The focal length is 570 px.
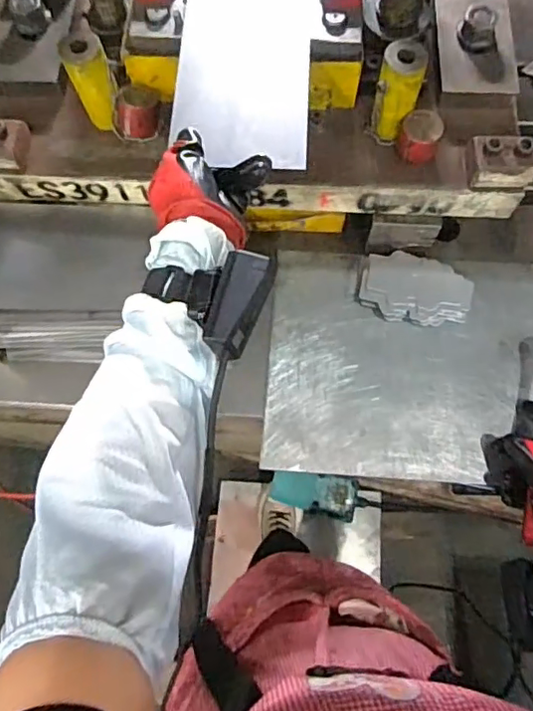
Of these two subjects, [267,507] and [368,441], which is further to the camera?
[267,507]

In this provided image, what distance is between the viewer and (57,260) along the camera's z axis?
59.3 cm

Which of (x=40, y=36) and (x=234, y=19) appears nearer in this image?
(x=234, y=19)

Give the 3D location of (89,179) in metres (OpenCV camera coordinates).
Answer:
(-0.185, -0.185, 0.586)

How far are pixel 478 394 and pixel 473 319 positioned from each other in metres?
0.09

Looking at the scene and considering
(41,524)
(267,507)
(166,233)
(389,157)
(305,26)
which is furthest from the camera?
(267,507)

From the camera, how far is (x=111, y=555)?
304 mm

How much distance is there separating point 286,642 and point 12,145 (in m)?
0.54

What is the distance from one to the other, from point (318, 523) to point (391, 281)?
0.88 m

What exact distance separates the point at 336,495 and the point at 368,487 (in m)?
0.14

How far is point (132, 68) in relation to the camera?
563 millimetres

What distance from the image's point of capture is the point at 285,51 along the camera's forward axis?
51.1cm

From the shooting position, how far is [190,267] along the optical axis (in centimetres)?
39.6

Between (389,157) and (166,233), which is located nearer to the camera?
(166,233)

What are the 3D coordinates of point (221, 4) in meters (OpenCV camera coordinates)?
(-0.044, -0.343, 0.528)

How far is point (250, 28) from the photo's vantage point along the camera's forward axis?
0.52 m

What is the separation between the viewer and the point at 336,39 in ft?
1.69

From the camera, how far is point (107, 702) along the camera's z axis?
0.26m

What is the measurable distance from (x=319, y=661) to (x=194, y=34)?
0.56m

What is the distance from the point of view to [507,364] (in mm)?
642

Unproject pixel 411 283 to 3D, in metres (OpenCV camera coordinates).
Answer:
(0.165, -0.083, 0.637)

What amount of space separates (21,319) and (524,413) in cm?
55.0

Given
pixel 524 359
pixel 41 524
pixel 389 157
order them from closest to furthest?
1. pixel 41 524
2. pixel 389 157
3. pixel 524 359
